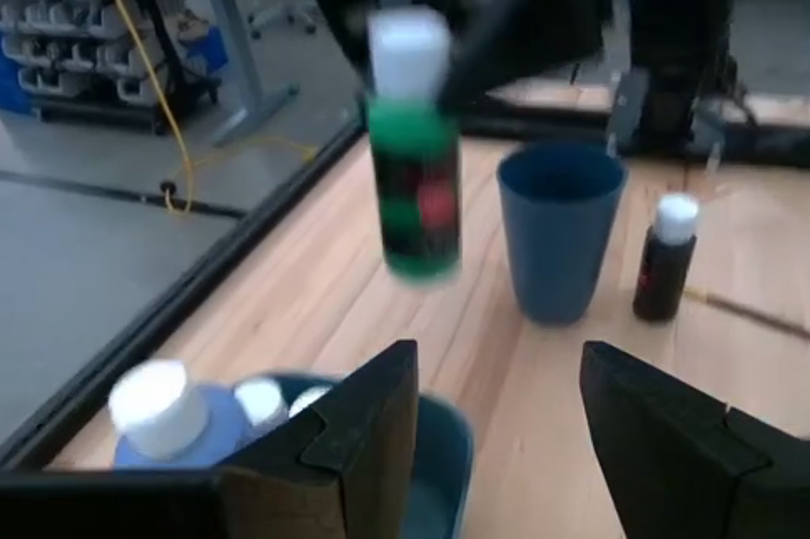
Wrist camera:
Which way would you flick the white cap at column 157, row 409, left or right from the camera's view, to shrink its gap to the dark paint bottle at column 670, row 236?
Right
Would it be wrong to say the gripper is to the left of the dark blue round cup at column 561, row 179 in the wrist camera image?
No
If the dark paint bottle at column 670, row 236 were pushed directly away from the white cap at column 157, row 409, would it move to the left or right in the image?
Right
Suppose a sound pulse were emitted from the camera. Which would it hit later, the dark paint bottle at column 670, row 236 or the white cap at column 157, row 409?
The dark paint bottle
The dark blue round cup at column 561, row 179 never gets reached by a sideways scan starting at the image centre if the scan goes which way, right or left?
Left
